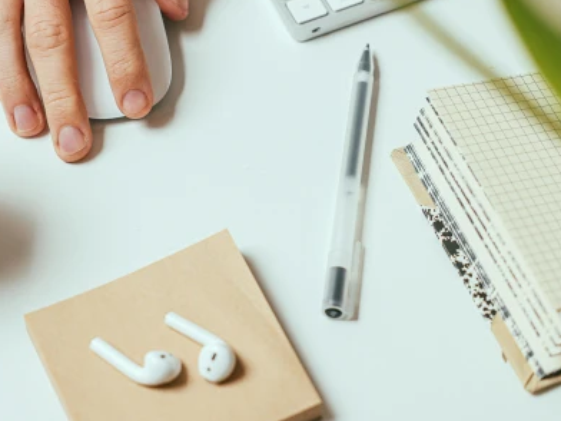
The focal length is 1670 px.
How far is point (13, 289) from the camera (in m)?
0.771
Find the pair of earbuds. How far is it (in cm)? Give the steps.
Position in the image: (168, 363)
Edges: (89, 348), (235, 354)
Size in pixels = √((235 - 89)² + (354 - 348)²) = 146 px
True size ≈ 6.4 cm
Depth = focal length · true size / size in pixels = 1670 · 6.4 / 146 = 73.2 cm
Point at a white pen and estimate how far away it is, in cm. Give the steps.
Position in the image: (351, 198)
Edges: (337, 318), (368, 46)
Size in pixels = √((368 - 337)² + (318 - 46)²) = 274 px
True size ≈ 13.0 cm
Depth = focal length · true size / size in pixels = 1670 · 13.0 / 274 = 79.2 cm
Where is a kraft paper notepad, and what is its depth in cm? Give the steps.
Position in the image: (186, 405)
Edges: (57, 394), (292, 348)
Size in pixels = √((292 - 57)² + (394 - 348)²) = 239 px
True size ≈ 10.5 cm
Depth = focal length · true size / size in pixels = 1670 · 10.5 / 239 = 73.4 cm
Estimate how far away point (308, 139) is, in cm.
82.7
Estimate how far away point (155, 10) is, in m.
0.856
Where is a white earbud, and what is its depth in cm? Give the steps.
Position in the image: (143, 373)
Edges: (89, 348), (178, 375)
Size in pixels = √((178 - 89)² + (375 - 348)²) = 93 px
True size ≈ 4.0 cm
Depth = focal length · true size / size in pixels = 1670 · 4.0 / 93 = 71.8 cm
